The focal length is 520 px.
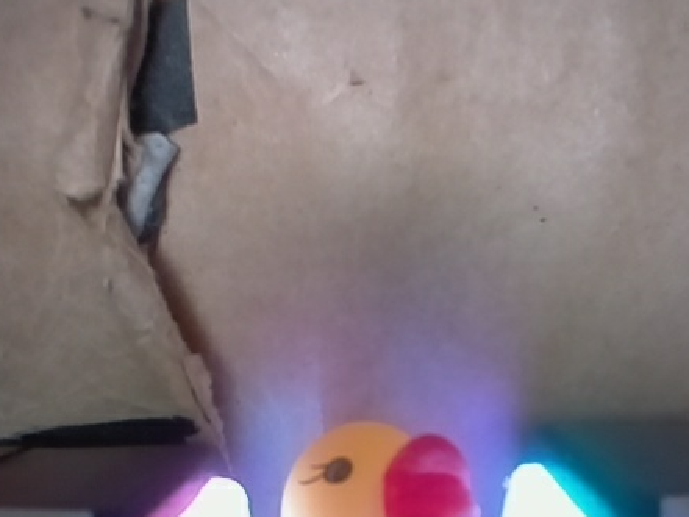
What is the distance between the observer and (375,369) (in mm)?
61

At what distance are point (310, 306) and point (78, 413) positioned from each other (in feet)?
0.11

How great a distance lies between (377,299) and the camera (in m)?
0.06

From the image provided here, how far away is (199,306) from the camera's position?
2.42 inches

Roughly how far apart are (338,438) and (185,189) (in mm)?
35

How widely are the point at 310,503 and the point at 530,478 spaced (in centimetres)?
2.7

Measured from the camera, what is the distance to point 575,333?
59mm

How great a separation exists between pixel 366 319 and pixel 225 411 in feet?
0.07

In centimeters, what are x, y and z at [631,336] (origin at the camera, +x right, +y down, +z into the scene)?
(3.4, 0.9, 5.9)

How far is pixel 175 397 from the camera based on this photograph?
6.2cm

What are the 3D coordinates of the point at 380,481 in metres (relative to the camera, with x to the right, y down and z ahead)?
(0.004, 0.027, 0.060)

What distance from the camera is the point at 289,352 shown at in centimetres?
6.1

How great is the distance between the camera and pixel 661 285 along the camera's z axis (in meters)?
0.06

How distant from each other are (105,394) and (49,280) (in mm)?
15

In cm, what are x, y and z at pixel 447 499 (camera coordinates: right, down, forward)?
(1.2, 2.9, 6.0)

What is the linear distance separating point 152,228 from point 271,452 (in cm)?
3.1

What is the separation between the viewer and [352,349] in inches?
2.40

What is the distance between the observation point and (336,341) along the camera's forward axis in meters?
0.06
